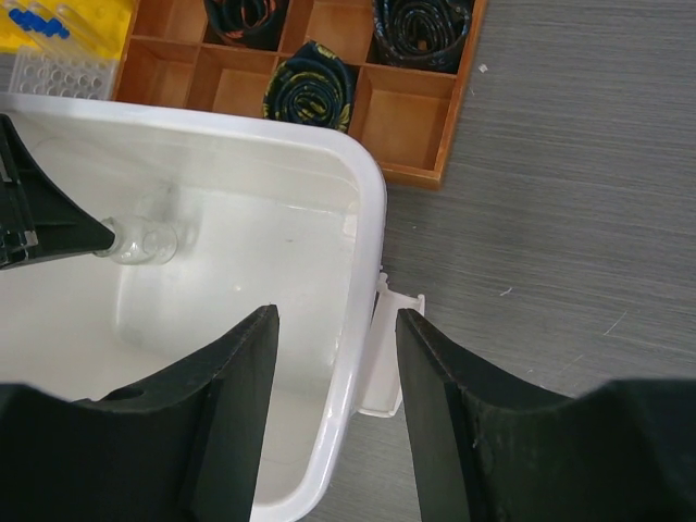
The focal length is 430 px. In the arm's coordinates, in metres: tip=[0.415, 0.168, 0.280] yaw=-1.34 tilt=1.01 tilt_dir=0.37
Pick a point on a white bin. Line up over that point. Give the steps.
White bin: pixel (274, 206)
Going straight down, the gripper lands at: (372, 316)
Error right in the image ≈ -0.126 m
Error up in the image ≈ 0.112 m
Image right, in the arm's axes = (cos(yaw), sin(yaw)) = (cos(-1.34), sin(-1.34)) = (0.229, -0.973)
Image up, in the arm's axes = (-sin(yaw), cos(yaw)) = (0.973, 0.229)
Move = error right × image right + error up × image up = -0.126 × (0.229, -0.973) + 0.112 × (0.973, 0.229) = (0.080, 0.148) m
Goal = tip + move = (0.415, 0.168) + (0.080, 0.148) = (0.495, 0.316) m
Distance to move = √(0.080² + 0.148²) = 0.168 m
Already lined up (within 0.02 m)? 0.168 ≥ 0.02, so no
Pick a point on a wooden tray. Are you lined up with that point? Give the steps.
Wooden tray: pixel (177, 64)
Going straight down, the gripper lands at: (372, 316)
Error right in the image ≈ -0.239 m
Error up in the image ≈ 0.276 m
Image right, in the arm's axes = (cos(yaw), sin(yaw)) = (cos(-1.34), sin(-1.34)) = (0.229, -0.973)
Image up, in the arm's axes = (-sin(yaw), cos(yaw)) = (0.973, 0.229)
Move = error right × image right + error up × image up = -0.239 × (0.229, -0.973) + 0.276 × (0.973, 0.229) = (0.214, 0.296) m
Goal = tip + move = (0.415, 0.168) + (0.214, 0.296) = (0.629, 0.464) m
Distance to move = √(0.214² + 0.296²) = 0.365 m
Lined up (within 0.02 m)? 0.365 ≥ 0.02, so no
